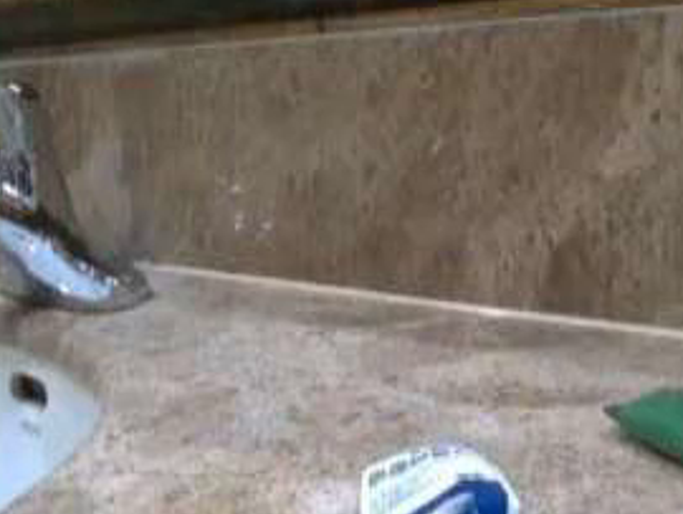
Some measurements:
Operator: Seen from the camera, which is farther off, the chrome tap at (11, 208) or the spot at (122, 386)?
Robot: The chrome tap at (11, 208).
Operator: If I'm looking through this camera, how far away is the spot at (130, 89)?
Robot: 68.6 cm.
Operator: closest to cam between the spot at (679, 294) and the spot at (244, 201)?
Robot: The spot at (679, 294).
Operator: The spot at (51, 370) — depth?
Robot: 56.5 cm.
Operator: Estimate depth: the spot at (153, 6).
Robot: 64.8 cm.
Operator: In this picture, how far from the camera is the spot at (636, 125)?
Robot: 40.7 cm.
